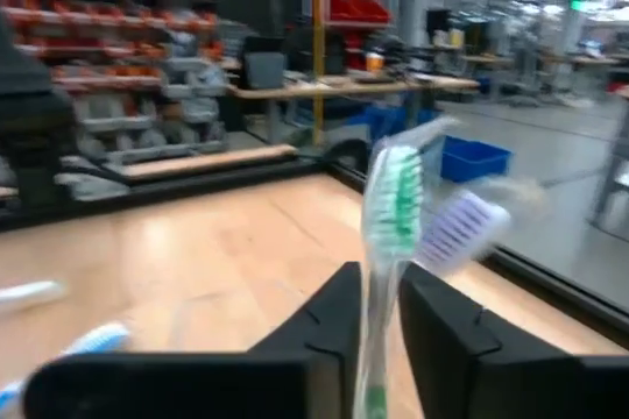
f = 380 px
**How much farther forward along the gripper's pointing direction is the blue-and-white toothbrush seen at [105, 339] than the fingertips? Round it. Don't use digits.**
Eleven centimetres.

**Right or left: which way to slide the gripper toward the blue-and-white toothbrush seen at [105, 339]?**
Left.

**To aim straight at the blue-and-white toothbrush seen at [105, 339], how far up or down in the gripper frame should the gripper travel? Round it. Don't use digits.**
Down: eleven centimetres.

